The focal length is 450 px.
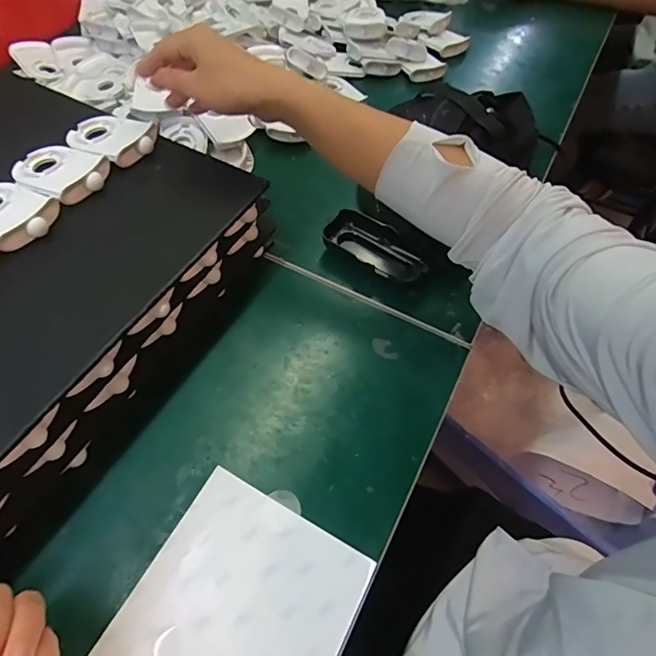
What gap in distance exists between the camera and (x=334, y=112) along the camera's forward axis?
1.100 feet

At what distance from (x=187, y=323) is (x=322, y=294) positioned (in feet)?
0.437

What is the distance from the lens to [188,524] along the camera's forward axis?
326 millimetres

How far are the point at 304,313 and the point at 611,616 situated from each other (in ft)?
1.012

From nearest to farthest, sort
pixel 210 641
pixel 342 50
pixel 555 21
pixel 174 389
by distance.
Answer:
pixel 210 641, pixel 174 389, pixel 342 50, pixel 555 21

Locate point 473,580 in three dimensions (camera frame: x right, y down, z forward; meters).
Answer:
(0.137, 0.237, 0.425)

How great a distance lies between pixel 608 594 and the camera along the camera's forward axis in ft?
0.729

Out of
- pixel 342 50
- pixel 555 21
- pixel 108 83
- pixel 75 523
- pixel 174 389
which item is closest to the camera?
pixel 75 523

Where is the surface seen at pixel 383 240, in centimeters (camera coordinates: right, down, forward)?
(5.8, -9.1, 46.4)

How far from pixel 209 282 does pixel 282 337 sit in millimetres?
83

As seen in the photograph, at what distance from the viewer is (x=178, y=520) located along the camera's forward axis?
329 millimetres

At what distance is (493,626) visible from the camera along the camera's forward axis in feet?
1.215

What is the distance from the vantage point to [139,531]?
325 millimetres

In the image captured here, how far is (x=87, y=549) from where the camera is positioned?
1.044ft

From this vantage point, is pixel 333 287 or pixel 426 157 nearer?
pixel 426 157

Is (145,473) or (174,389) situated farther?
(174,389)

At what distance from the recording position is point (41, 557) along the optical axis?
1.020 ft

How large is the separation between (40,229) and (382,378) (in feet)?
1.007

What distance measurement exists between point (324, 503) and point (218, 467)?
0.285 ft

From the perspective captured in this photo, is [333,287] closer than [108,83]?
Yes

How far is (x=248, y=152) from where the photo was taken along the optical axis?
1.778 ft

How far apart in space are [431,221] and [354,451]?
0.625 feet

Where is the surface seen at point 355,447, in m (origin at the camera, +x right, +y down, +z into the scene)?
(0.022, 0.095, 0.360)
